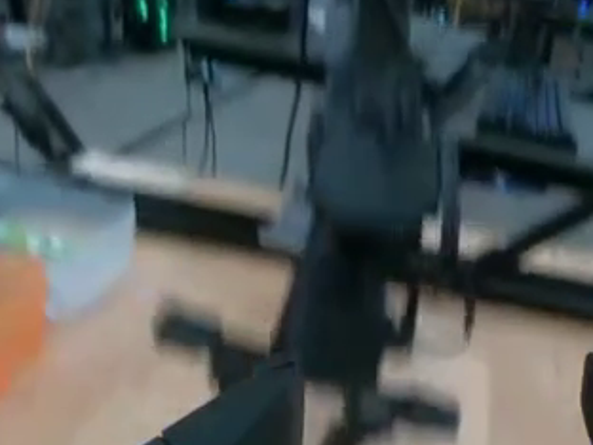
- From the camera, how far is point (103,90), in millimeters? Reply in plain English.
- Along the camera's viewing axis, point (103,90) is 4073 mm out.
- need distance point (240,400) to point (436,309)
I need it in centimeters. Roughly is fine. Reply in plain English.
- Going straight from point (240,400) to point (436,309) covers 54 cm.
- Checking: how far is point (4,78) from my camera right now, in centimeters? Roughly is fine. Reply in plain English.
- The estimated depth of point (4,78) from the camera is 251 cm.
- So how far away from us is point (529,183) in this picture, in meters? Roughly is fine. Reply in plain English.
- From the viewpoint of this photo, point (529,183) is 0.91 m away.
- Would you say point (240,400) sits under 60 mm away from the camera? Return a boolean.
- False
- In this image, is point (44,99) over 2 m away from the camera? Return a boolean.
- True
